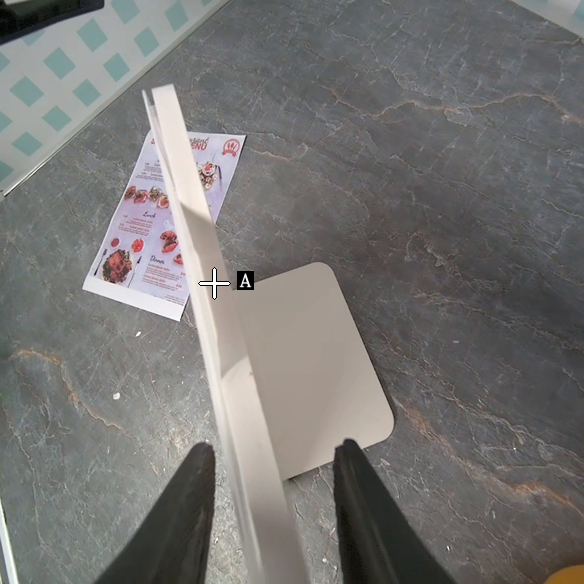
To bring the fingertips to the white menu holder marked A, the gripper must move 0.7 in left, 1.8 in up and 0.9 in forward.
